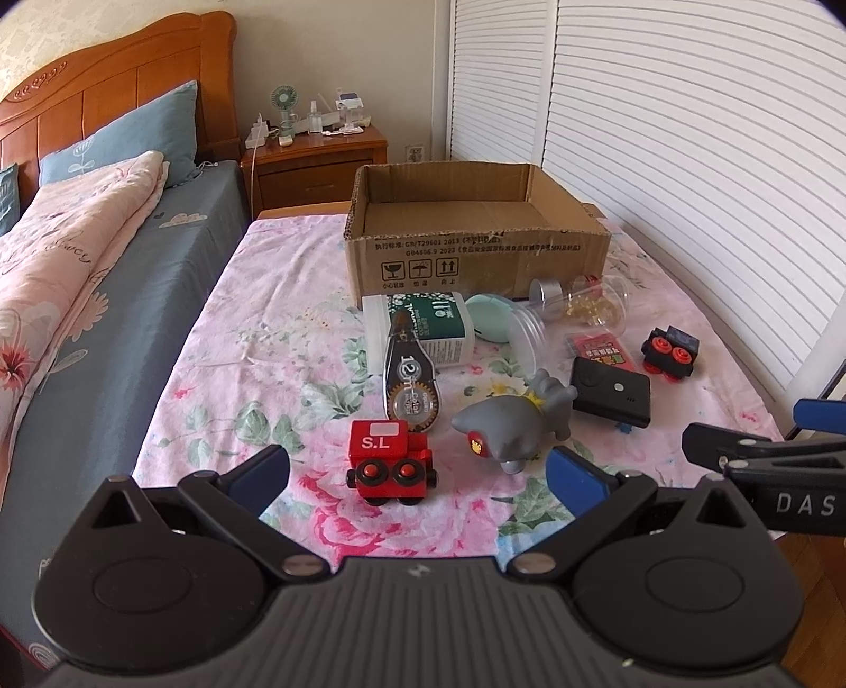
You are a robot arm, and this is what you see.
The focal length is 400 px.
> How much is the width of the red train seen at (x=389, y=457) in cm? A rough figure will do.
Best guess: 5 centimeters.
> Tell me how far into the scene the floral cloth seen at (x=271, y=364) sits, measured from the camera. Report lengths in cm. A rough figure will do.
The depth is 32 centimeters.
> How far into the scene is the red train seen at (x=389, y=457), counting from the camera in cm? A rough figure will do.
23 centimeters.
